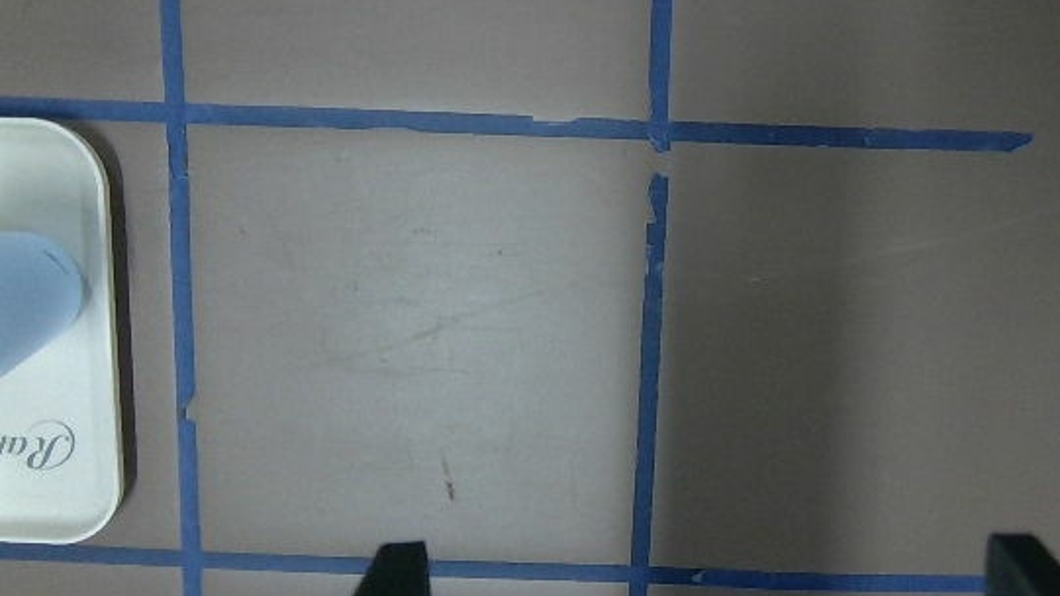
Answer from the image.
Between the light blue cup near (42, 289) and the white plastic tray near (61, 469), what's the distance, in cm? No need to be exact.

about 12cm

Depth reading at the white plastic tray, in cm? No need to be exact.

about 48cm

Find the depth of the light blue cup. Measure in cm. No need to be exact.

about 42cm

